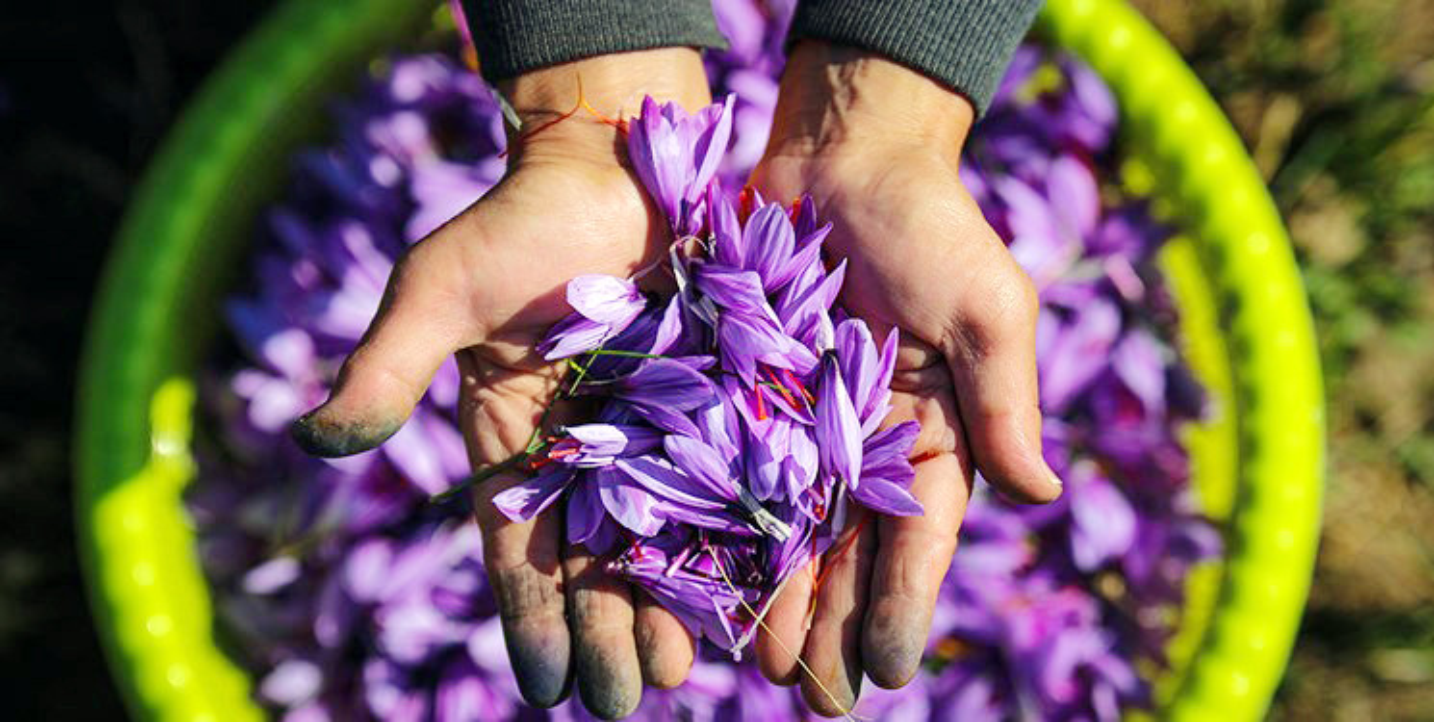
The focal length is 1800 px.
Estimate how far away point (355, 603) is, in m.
0.64
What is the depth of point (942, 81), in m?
0.59
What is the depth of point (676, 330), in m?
0.55
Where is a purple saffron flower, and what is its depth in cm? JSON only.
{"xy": [678, 156], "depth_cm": 55.1}
